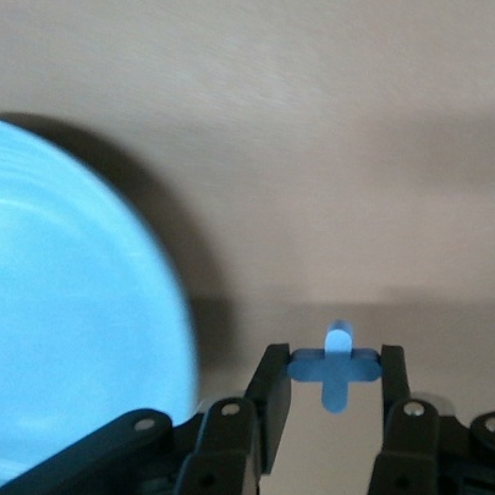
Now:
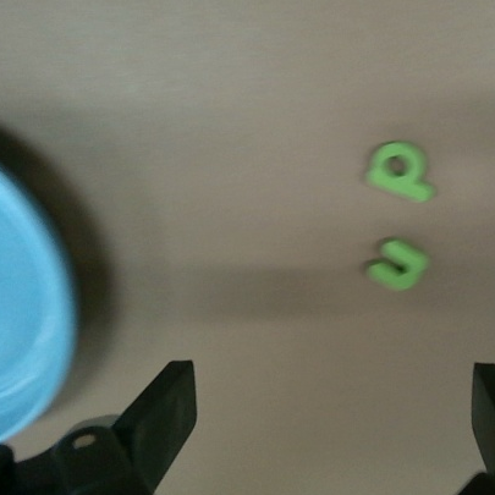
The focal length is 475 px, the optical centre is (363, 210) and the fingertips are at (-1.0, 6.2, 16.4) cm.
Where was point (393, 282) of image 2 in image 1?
out of view
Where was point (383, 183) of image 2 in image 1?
out of view
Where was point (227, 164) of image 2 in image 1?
[395, 191]
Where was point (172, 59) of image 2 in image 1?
[334, 61]
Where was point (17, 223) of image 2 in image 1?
[122, 247]
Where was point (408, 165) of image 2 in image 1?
out of view
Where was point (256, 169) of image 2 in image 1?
[432, 198]
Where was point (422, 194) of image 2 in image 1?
out of view
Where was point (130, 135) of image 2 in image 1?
[273, 153]
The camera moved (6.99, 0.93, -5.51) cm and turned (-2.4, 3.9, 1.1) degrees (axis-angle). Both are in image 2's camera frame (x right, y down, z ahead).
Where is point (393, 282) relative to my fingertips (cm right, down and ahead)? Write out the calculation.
In image 1: out of view, so can't triangulate
Depth ≈ 24.9 cm
Right of the camera = (x − centre x) × depth ÷ focal length = (393 − 363) × 24.9 ÷ 475 = 1.6 cm
Down from the camera = (y − centre y) × depth ÷ focal length = (282 − 210) × 24.9 ÷ 475 = 3.8 cm
From the fingertips = (right, down, depth) − fingertips = (1.6, 3.8, 24.9) − (-1.0, 6.2, 16.4) = (2.6, -2.4, 8.5) cm
Would closing now pinch that exact spot? no
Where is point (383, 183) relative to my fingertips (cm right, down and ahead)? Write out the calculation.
In image 1: out of view, so can't triangulate
Depth ≈ 23.6 cm
Right of the camera = (x − centre x) × depth ÷ focal length = (383 − 363) × 23.6 ÷ 475 = 1.0 cm
Down from the camera = (y − centre y) × depth ÷ focal length = (183 − 210) × 23.6 ÷ 475 = -1.3 cm
From the fingertips = (right, down, depth) − fingertips = (1.0, -1.3, 23.6) − (-1.0, 6.2, 16.4) = (2.0, -7.5, 7.2) cm
Would closing now pinch that exact spot? no
